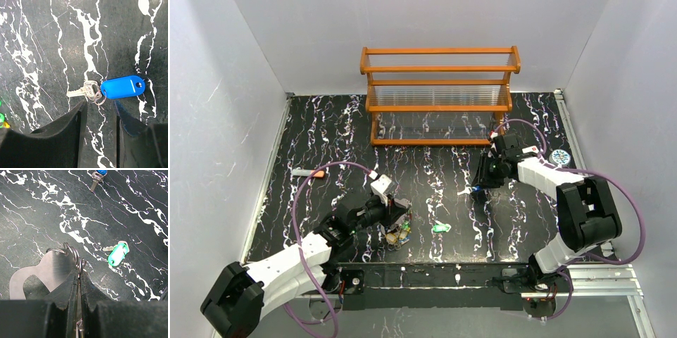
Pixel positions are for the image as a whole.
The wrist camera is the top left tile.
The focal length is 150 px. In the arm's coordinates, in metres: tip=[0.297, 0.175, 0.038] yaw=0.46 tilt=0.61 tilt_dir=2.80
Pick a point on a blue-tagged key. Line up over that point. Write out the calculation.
Blue-tagged key: at (121, 87)
Going straight down, the gripper lands at: (106, 95)
Offset right in the image ≈ 0.018 m
Offset up in the image ≈ 0.013 m
Image right, in the arm's axes = (cos(yaw), sin(yaw)) = (cos(0.46), sin(0.46)) = (0.896, 0.444)
Image up, in the arm's axes = (-sin(yaw), cos(yaw)) = (-0.444, 0.896)
Move = offset right · image right + offset up · image up = 0.018 · (0.896, 0.444) + 0.013 · (-0.444, 0.896) = (0.010, 0.020) m
Goal = tip + move = (0.297, 0.175) + (0.010, 0.020) = (0.307, 0.195) m
Distance to move = √(0.010² + 0.020²) = 0.022 m
Lined up before moving (within 0.02 m)? 0.022 ≥ 0.02, so no
